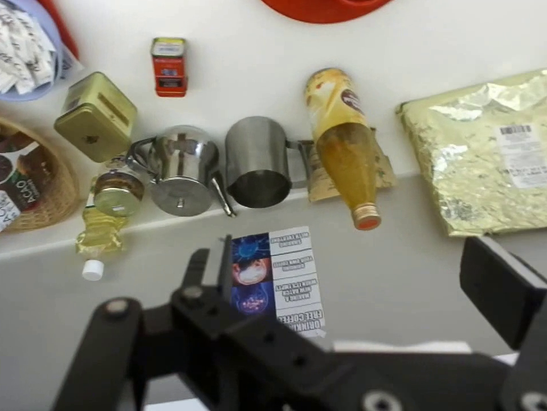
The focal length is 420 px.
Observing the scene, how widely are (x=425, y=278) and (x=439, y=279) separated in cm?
1.8

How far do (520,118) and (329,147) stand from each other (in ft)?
1.037

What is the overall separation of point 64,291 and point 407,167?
639mm

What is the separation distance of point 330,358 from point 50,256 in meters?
0.831

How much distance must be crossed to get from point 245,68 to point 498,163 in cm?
39.9

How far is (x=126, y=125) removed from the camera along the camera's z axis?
0.619 meters

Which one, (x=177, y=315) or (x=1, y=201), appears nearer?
(x=177, y=315)

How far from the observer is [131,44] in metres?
0.587

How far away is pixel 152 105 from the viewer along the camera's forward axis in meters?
0.670

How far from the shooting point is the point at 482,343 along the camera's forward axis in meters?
0.504

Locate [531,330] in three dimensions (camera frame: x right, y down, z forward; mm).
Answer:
(58, 28, 95)

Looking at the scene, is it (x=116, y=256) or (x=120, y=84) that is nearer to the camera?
(x=120, y=84)

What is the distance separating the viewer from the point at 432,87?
683mm

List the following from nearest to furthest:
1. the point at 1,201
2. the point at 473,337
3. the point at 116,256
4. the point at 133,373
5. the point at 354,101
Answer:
1. the point at 133,373
2. the point at 473,337
3. the point at 354,101
4. the point at 1,201
5. the point at 116,256

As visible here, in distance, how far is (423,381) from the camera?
0.287 feet

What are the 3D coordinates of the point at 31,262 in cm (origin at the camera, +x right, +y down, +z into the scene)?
(-46.4, 10.9, 79.2)

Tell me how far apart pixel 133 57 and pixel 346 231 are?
41.1cm

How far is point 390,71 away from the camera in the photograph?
2.145 ft

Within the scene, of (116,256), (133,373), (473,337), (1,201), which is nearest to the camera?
(133,373)

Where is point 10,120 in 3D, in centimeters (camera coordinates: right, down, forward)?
(-42.1, -13.6, 66.2)

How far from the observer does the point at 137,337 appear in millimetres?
97

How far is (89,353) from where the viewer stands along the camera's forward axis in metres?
0.091

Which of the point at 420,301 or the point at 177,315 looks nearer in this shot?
the point at 177,315
